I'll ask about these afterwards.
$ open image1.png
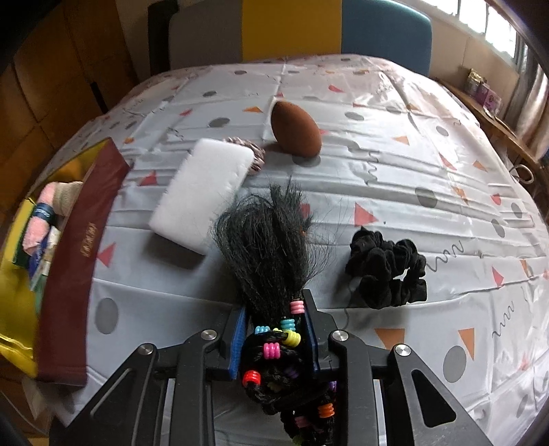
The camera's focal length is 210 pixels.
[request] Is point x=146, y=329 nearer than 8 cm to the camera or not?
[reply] Nope
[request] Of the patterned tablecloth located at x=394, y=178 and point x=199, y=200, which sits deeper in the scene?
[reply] The patterned tablecloth located at x=394, y=178
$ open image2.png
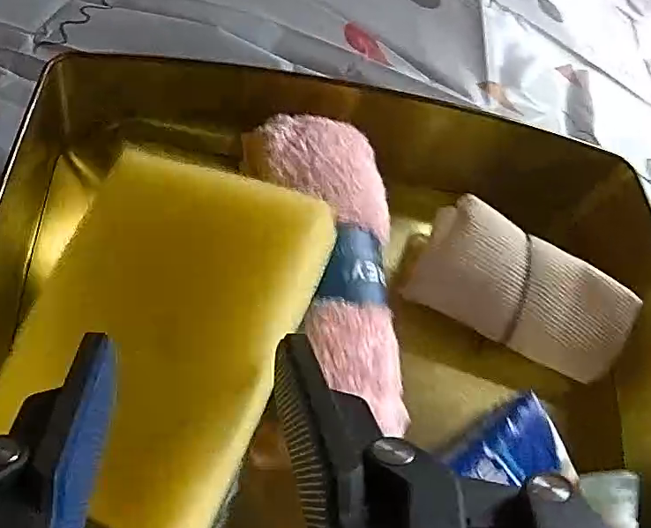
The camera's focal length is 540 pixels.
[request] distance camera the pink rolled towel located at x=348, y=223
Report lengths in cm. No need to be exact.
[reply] Roughly 18 cm
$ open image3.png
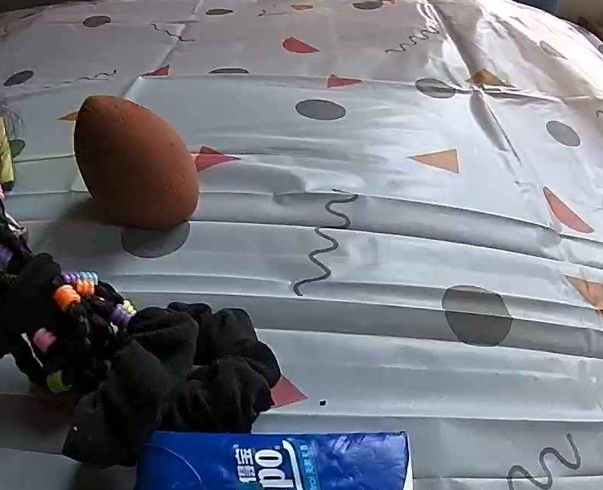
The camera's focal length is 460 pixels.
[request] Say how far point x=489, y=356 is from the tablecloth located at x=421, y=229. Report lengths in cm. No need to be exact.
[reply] Roughly 7 cm
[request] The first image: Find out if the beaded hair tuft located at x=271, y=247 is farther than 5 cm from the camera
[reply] Yep
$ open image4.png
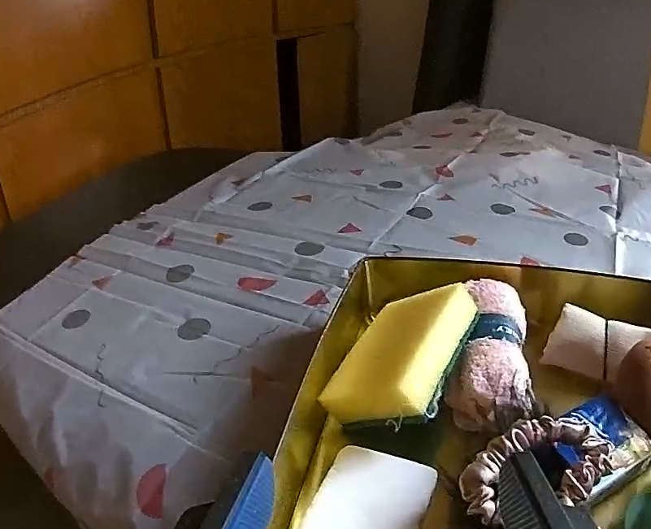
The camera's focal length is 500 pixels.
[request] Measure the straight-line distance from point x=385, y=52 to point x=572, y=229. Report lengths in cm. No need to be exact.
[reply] Roughly 115 cm
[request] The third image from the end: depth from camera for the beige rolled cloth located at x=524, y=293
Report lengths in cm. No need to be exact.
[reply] Roughly 20 cm
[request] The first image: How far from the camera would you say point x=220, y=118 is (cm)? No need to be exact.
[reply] Roughly 27 cm
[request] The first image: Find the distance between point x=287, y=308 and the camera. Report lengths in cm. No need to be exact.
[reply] Roughly 10 cm
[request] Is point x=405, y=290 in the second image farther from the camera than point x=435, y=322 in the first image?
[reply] Yep
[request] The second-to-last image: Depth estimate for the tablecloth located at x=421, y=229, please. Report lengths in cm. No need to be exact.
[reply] Roughly 21 cm
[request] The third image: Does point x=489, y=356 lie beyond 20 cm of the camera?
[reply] Nope
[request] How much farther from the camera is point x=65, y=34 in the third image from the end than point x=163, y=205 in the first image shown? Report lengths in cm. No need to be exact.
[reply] 7 cm
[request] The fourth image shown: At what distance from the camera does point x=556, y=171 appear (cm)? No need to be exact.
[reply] Roughly 64 cm
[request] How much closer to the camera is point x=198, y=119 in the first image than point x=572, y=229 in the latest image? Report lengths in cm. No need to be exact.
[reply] 24 cm
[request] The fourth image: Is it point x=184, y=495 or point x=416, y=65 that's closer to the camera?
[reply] Point x=184, y=495
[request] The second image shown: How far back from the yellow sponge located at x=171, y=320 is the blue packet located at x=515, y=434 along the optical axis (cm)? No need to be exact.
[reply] Roughly 5 cm
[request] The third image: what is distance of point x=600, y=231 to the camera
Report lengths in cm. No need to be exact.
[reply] Roughly 23 cm
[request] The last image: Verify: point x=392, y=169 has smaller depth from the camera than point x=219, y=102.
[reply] Yep
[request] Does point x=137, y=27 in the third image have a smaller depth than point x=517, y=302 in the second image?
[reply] Nope
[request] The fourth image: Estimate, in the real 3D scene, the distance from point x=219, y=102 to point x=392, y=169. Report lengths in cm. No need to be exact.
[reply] Roughly 58 cm
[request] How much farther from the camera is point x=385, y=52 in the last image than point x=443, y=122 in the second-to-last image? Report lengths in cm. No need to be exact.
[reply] 118 cm
